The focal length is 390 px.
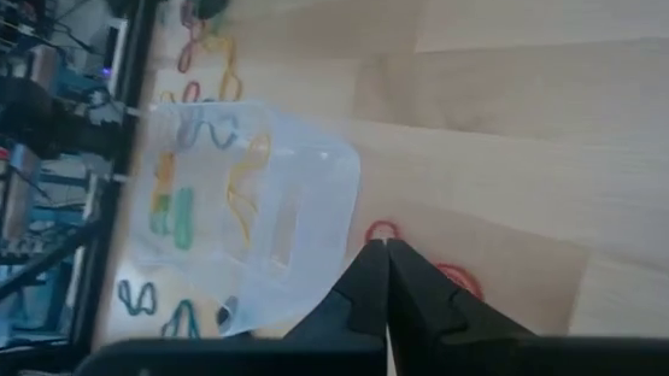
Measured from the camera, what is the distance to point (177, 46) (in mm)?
556

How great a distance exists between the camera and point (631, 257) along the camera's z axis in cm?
15.5

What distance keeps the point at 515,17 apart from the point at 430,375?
0.202m

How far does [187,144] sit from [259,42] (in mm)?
165

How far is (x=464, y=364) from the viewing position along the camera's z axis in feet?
0.181

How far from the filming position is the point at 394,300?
91mm

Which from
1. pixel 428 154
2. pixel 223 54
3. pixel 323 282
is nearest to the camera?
pixel 428 154

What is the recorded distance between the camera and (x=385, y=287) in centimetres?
7.6

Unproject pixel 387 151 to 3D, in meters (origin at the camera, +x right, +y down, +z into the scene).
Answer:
(0.035, -0.024, 0.258)

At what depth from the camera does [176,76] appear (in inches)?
21.44

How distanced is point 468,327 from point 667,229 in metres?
0.142

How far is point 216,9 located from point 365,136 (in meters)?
0.313

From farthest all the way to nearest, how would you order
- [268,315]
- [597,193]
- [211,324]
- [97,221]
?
1. [97,221]
2. [211,324]
3. [268,315]
4. [597,193]

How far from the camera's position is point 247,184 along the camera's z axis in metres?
0.373

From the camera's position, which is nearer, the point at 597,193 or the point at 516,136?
the point at 597,193

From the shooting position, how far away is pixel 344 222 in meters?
0.277

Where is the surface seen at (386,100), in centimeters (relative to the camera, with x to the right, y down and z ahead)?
(3.5, -5.9, 26.5)

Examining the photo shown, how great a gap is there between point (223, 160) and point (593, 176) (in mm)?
338

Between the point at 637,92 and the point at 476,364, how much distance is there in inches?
6.68

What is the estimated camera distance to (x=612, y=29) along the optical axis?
0.172 meters

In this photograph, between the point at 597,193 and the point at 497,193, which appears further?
the point at 497,193

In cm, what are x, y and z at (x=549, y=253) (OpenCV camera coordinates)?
(10.0, 3.1, 17.8)

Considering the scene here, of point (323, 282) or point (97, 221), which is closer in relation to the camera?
point (323, 282)
